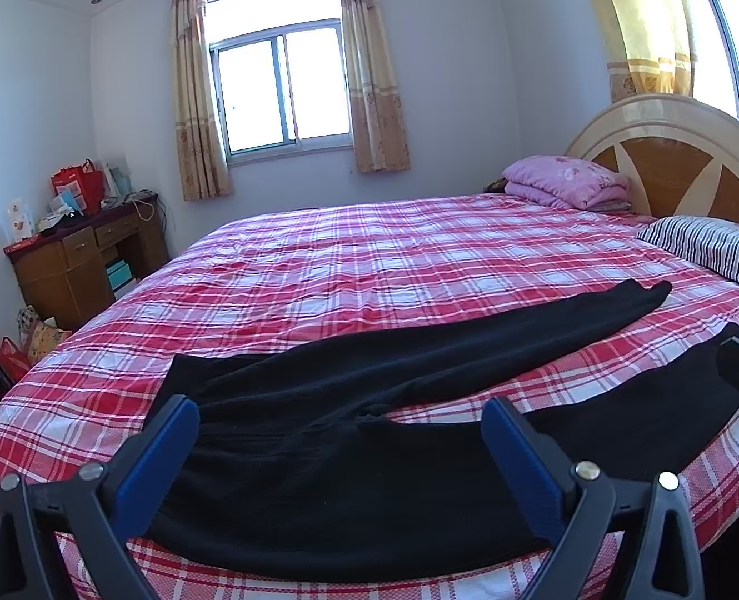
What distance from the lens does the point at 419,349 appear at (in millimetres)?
420

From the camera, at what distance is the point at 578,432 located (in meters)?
0.262

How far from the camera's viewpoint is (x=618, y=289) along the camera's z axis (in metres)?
0.519

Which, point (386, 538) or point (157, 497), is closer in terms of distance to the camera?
point (157, 497)

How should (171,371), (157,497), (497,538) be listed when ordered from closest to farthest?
1. (157,497)
2. (497,538)
3. (171,371)

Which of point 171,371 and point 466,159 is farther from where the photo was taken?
point 466,159

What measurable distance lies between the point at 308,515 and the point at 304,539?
2.2 cm

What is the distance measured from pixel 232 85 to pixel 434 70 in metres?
1.453

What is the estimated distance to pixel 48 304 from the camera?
1.254 m

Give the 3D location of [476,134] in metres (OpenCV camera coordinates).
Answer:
(0.787, -1.174, 2.143)

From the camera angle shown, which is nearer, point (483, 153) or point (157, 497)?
point (157, 497)

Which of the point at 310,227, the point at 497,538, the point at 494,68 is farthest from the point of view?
the point at 494,68

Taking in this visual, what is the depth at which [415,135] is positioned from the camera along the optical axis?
2.138 meters

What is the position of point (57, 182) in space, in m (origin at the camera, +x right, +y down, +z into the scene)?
(-2.042, -0.797, 1.432)

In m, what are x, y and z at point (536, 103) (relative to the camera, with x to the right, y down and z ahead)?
(1.144, -1.289, 1.789)

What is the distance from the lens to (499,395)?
329 mm

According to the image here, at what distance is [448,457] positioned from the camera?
0.269 m

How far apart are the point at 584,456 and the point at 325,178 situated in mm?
2276

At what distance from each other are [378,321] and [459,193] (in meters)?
2.056

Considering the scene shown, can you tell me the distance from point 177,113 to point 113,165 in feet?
2.520

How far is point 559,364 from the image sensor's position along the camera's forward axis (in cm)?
35.3

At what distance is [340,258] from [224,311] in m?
0.324

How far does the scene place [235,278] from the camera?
727mm
